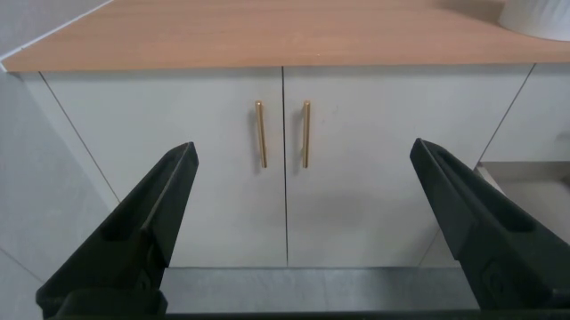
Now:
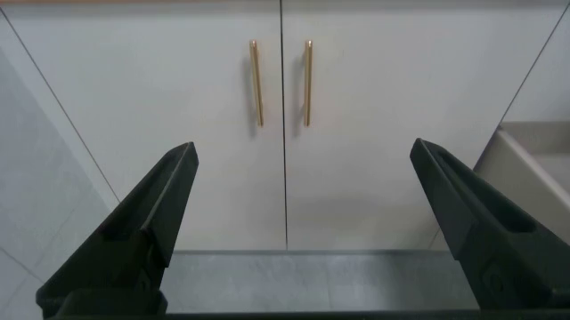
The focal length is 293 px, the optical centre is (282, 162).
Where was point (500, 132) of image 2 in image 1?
[478, 168]
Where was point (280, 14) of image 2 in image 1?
[282, 80]
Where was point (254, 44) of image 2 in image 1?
[259, 105]
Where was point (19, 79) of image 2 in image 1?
[52, 128]
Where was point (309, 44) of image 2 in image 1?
[307, 103]
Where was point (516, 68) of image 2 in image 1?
[490, 119]
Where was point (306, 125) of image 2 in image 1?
[305, 167]
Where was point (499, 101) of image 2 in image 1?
[477, 144]
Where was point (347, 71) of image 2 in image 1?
[341, 122]
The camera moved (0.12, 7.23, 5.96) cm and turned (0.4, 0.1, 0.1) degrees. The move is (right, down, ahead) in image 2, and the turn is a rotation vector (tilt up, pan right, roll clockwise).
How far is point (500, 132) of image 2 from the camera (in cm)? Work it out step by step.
Same point in image 1: (478, 168)
Lens distortion: small
Corrected for the turn = (478, 168) rotated by (-0.4, -0.1, -0.1) degrees = (477, 170)
Disparity in y = 170 - 132 = 38 px
Pixels from centre = 170 - 162 = 8 px
Depth = (focal length * move down - pixels from centre * move ahead) / disparity = (293 * 7.23 - 8 * 5.96) / 38 = (2118.39 - 47.68) / 38 = 2070.71 / 38 = 54.5 cm
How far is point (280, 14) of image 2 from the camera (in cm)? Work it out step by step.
Same point in image 1: (282, 80)
Lens distortion: small
Corrected for the turn = (282, 80) rotated by (-0.4, -0.1, -0.1) degrees = (281, 82)
Disparity in y = 82 - 14 = 68 px
Pixels from centre = 82 - 162 = -80 px
Depth = (focal length * move down - pixels from centre * move ahead) / disparity = (293 * 7.23 - (-80) * 5.96) / 68 = (2118.39 - (-476.8)) / 68 = 2595.19 / 68 = 38.2 cm
